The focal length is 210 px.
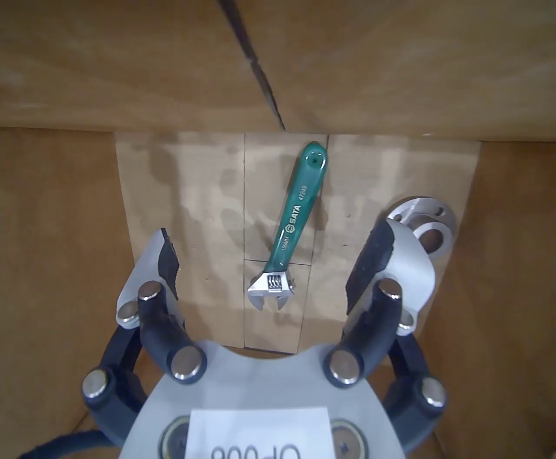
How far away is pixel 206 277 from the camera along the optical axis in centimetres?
20.1

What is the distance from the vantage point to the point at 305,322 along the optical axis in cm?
20.4

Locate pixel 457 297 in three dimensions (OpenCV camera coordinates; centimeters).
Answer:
(14.5, 5.9, 14.9)

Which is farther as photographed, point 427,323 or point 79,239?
point 427,323

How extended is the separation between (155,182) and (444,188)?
232 mm

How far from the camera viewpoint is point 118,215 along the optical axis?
0.604 ft

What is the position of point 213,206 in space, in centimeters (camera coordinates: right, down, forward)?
(-4.8, -1.3, 17.8)

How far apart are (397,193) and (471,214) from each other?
0.056 meters

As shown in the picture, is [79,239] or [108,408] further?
[79,239]

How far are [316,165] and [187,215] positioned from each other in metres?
0.117

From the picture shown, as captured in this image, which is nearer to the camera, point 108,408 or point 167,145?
point 108,408

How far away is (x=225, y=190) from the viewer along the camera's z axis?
17.2 centimetres

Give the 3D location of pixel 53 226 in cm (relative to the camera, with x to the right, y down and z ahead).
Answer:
(-14.1, 0.3, 12.8)

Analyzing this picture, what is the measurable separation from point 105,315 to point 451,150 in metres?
0.306

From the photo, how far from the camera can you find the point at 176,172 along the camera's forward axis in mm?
173

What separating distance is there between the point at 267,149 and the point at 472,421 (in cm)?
23.8

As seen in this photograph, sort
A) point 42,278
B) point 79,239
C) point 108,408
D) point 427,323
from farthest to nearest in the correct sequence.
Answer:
point 427,323 > point 79,239 > point 42,278 > point 108,408

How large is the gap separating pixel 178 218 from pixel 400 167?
186 millimetres

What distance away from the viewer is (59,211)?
13.1 centimetres

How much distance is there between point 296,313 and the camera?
202 millimetres

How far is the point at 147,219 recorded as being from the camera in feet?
0.623

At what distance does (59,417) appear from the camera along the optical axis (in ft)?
0.418

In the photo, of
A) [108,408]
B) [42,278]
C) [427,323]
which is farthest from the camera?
[427,323]
